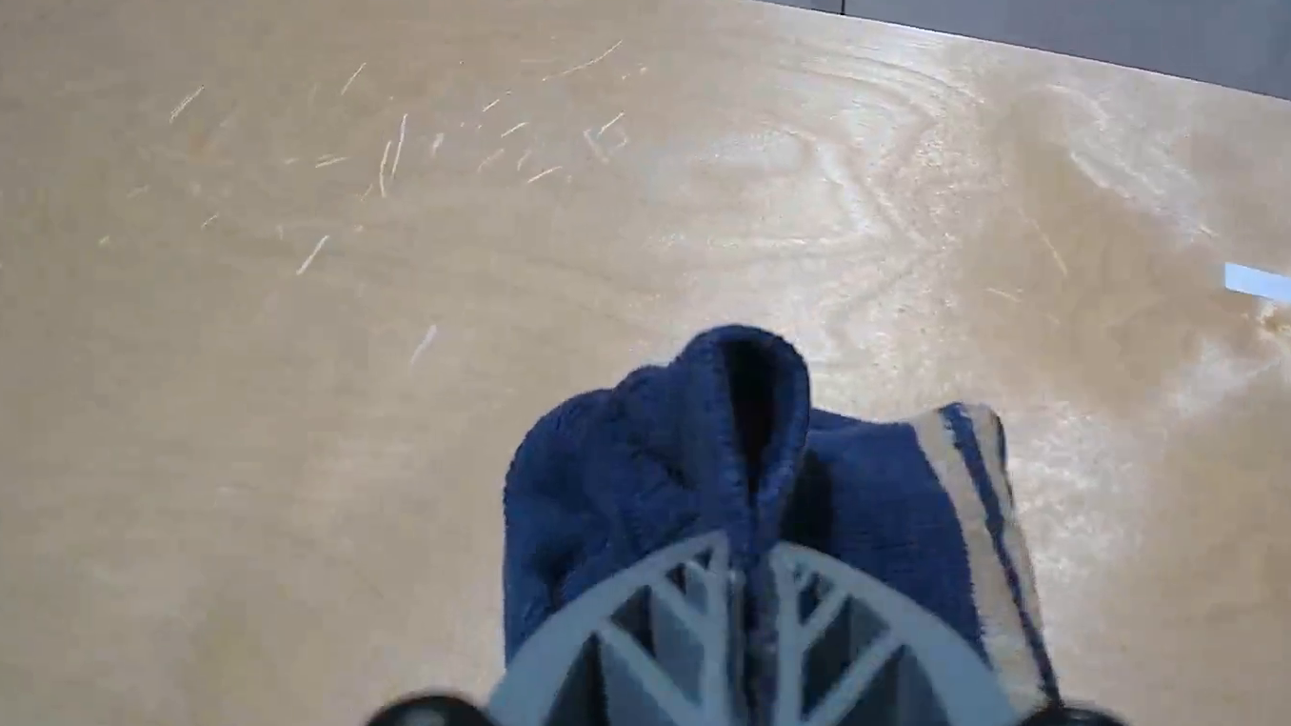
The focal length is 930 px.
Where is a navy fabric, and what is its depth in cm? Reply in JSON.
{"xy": [709, 442], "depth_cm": 12.6}
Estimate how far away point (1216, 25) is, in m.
1.56
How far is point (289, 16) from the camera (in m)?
0.36
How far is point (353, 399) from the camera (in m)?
0.21
